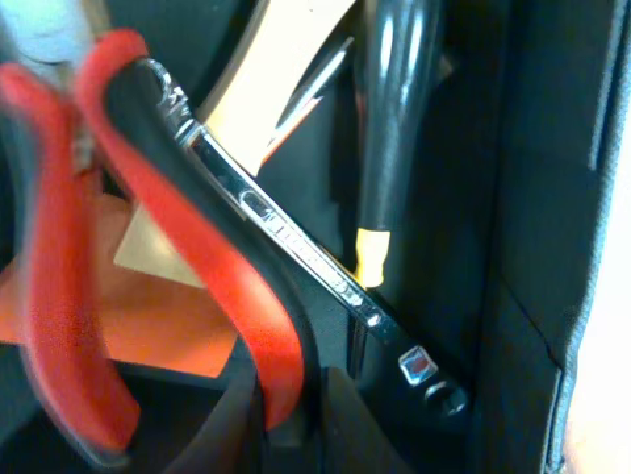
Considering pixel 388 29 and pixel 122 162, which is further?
pixel 388 29

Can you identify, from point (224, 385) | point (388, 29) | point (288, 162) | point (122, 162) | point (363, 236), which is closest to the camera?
point (122, 162)

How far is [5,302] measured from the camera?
0.131 m

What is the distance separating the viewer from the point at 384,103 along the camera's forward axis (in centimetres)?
12.5

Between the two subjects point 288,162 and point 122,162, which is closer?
point 122,162

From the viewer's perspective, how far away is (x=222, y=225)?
0.085 metres

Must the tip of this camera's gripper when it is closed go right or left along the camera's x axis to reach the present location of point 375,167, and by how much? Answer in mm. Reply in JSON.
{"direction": "right", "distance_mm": 24}

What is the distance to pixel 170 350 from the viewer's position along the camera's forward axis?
154 mm

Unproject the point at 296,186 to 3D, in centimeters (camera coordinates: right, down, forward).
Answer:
(-0.7, -1.9, 16.4)

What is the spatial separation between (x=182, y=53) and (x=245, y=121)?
5.4 cm

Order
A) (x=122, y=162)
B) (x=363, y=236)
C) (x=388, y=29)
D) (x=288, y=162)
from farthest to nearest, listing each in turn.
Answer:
(x=288, y=162)
(x=363, y=236)
(x=388, y=29)
(x=122, y=162)

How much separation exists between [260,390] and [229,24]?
0.128 m

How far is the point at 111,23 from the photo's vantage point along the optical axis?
6.30 inches

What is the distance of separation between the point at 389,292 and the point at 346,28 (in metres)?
0.094

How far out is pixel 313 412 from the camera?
90mm

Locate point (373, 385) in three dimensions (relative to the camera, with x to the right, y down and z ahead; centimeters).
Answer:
(2.4, 6.0, 17.5)

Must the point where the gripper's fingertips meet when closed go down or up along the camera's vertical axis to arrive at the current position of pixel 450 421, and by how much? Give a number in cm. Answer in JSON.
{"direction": "down", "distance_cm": 4.0}

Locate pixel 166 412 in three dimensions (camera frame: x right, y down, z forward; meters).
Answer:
(-0.062, 0.073, 0.174)

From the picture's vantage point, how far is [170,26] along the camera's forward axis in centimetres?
15.6

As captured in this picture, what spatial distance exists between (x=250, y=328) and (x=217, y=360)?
0.090 meters

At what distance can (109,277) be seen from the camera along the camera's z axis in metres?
0.136

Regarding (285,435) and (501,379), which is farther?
(501,379)

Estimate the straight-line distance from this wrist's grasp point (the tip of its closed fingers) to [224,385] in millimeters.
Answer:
108

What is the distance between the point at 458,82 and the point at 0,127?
0.556 feet

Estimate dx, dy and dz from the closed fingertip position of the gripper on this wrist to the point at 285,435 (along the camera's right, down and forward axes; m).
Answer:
(0.000, 0.007, -0.007)

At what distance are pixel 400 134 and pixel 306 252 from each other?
1.85 inches

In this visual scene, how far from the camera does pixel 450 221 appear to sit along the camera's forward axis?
0.502ft
